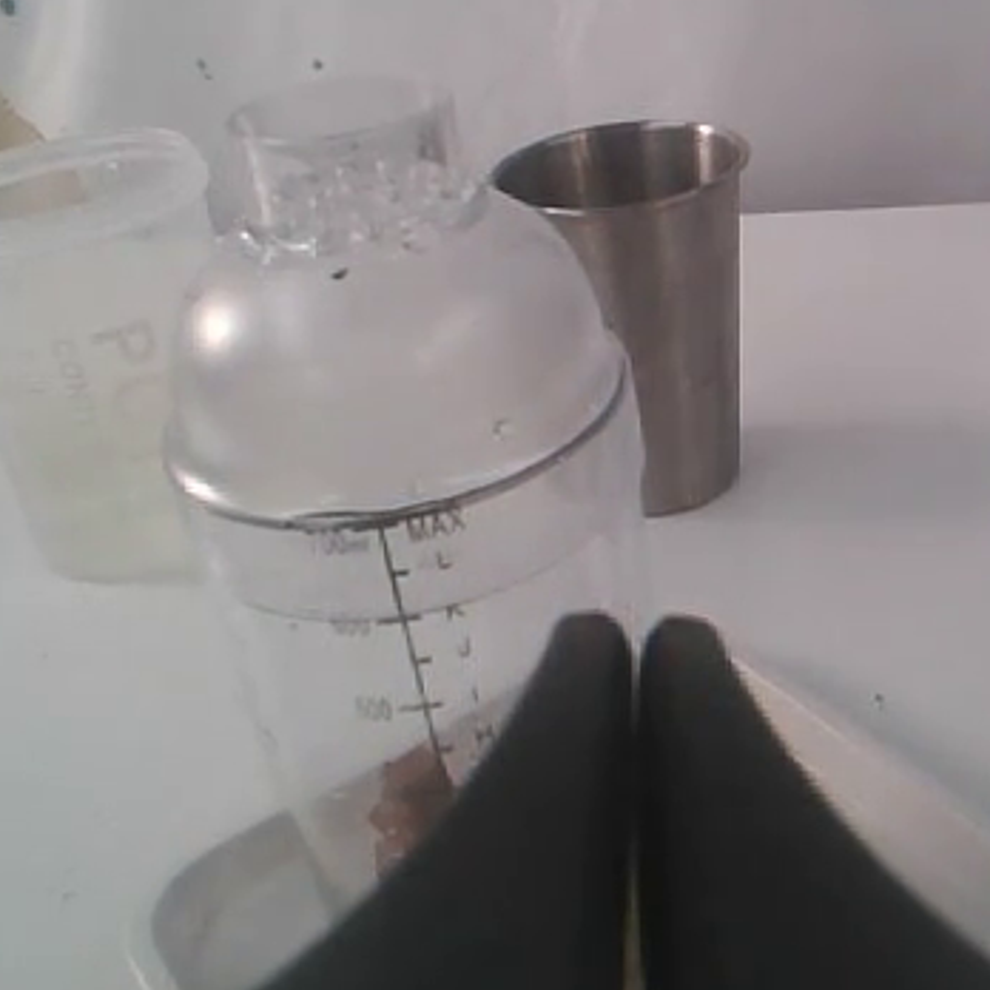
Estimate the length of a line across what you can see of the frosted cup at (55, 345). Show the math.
Physical size ≈ 15.4 cm
Edge pixels: (55, 143), (55, 567)
Size in pixels = 567 − 143 = 424 px
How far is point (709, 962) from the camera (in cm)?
7.1
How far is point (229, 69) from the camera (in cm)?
81.3
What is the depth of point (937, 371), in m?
0.58
